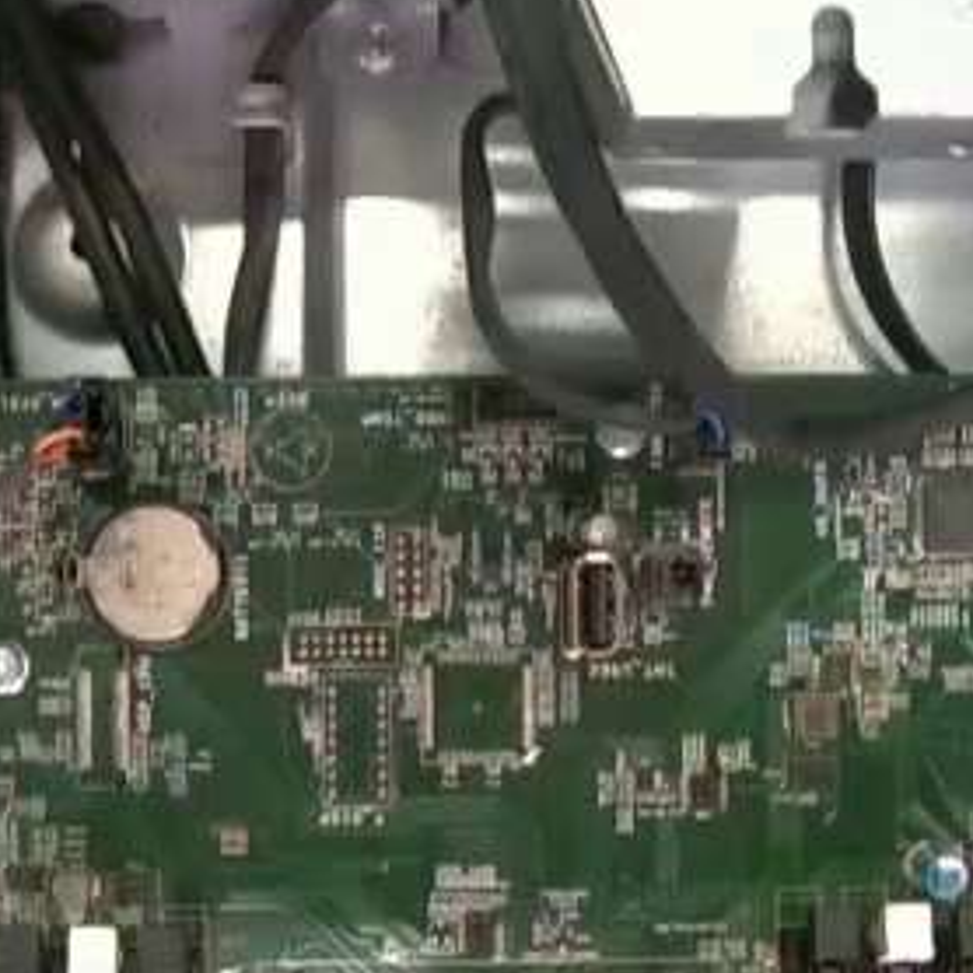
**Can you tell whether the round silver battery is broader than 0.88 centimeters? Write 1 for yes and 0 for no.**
1

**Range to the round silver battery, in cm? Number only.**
21

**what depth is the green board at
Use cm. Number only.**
21

